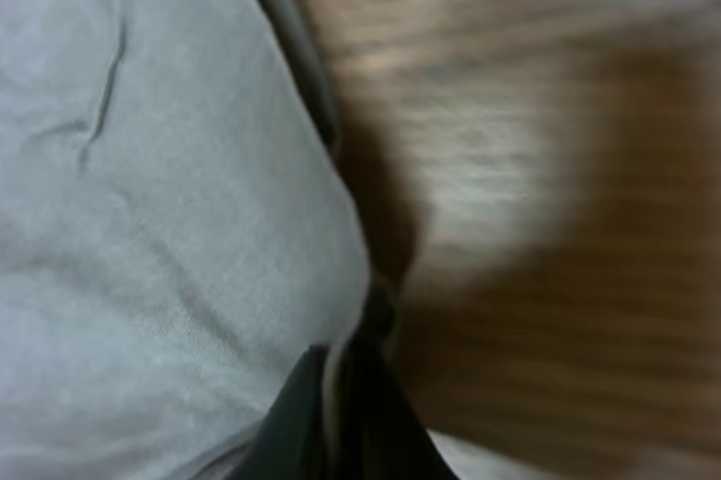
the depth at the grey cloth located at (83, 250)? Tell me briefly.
Approximately 12.4 cm.

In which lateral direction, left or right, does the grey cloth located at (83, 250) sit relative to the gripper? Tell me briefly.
For the grey cloth located at (83, 250), it's left.

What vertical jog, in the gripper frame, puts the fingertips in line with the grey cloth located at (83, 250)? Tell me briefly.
Around 0.6 cm up, I think.

